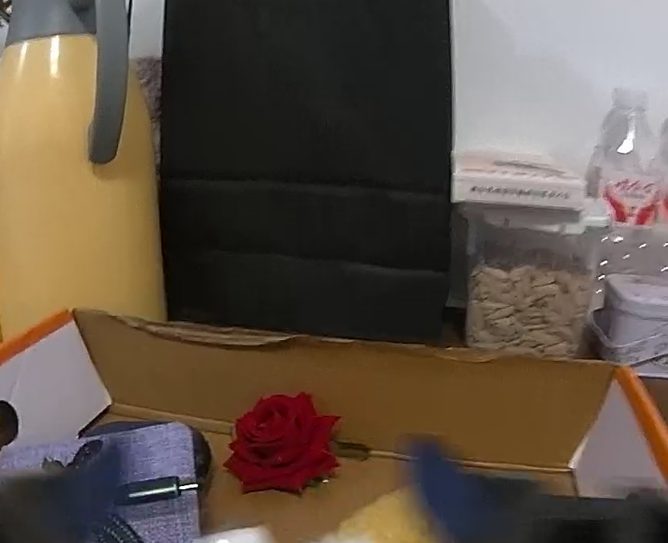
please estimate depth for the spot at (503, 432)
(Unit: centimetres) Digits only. 31.0
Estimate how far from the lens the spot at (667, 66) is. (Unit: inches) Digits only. 19.1
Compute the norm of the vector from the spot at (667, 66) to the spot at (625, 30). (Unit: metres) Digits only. 0.053
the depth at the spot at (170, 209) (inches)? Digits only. 20.4
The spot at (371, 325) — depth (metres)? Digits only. 0.491
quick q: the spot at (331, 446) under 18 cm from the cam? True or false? False.
